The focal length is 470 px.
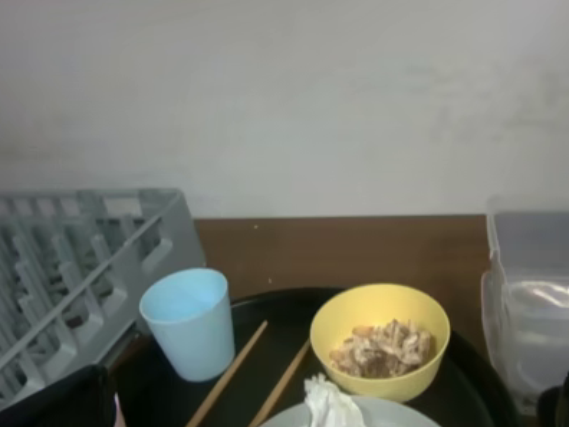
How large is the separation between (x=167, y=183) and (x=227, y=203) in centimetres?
9.8

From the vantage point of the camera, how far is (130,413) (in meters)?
0.422

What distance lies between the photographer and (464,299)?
0.482 meters

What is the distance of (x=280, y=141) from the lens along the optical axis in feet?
2.164

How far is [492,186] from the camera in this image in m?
0.608

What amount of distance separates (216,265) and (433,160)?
321 mm

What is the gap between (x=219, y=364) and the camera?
437 millimetres

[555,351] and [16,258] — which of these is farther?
[16,258]

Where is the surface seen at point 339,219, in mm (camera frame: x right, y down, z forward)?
(83, 9, 683)

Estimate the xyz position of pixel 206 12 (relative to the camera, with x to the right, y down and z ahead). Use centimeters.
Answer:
(-9.7, -25.4, 60.4)

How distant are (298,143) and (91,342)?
1.184 feet

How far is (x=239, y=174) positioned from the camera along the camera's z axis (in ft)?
2.303

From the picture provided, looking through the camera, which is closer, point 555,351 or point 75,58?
point 555,351

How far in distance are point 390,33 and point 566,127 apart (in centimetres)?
24.9

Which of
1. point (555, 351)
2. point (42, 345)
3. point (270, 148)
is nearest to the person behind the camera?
point (555, 351)

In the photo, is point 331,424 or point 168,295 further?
point 168,295

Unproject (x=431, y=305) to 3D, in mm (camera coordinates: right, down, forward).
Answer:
(134, 83, 410)

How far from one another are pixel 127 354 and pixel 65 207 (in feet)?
0.986

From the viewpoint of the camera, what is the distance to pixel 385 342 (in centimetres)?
39.9

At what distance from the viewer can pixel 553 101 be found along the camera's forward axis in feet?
1.764

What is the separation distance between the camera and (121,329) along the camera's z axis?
477 millimetres

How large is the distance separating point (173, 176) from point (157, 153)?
41 mm

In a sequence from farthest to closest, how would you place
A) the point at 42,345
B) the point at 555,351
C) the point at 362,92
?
1. the point at 362,92
2. the point at 42,345
3. the point at 555,351
